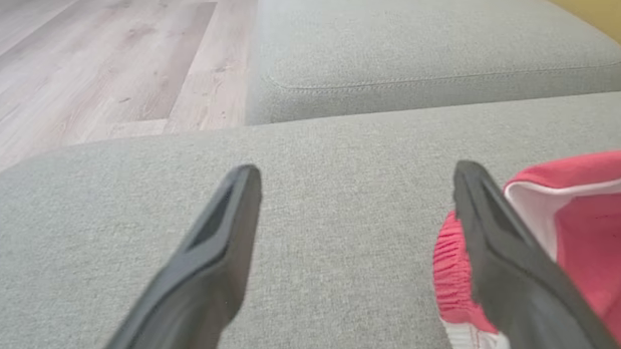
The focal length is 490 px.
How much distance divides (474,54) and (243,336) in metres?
0.523

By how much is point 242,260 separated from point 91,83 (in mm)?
1633

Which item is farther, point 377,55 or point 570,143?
point 377,55

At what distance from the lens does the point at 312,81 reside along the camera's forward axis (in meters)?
0.635

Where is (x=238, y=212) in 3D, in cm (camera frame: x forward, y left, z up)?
(9.2, 1.3, -0.7)

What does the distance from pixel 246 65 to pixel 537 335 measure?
1593mm

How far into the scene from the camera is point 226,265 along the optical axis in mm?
83

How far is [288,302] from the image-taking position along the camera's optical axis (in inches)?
10.73

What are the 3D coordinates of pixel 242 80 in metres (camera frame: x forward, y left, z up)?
(1.489, 0.205, 0.286)

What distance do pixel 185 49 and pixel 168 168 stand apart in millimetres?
1464

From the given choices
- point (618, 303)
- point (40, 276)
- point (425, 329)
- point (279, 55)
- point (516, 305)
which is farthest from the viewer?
point (279, 55)

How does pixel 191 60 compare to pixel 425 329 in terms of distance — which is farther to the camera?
pixel 191 60

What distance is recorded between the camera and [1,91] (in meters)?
1.539

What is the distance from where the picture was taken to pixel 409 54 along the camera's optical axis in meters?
0.650

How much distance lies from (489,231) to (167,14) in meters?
2.314

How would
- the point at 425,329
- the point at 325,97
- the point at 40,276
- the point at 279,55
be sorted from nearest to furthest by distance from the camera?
1. the point at 425,329
2. the point at 40,276
3. the point at 325,97
4. the point at 279,55

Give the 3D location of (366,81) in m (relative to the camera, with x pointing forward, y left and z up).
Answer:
(0.627, -0.073, 0.121)

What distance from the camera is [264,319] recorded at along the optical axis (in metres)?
0.266

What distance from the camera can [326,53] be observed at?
0.665m

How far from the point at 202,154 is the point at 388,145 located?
0.158 meters

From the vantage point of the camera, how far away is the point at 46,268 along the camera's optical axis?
0.323 m

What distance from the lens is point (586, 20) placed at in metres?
0.808

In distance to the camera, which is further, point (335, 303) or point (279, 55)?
point (279, 55)
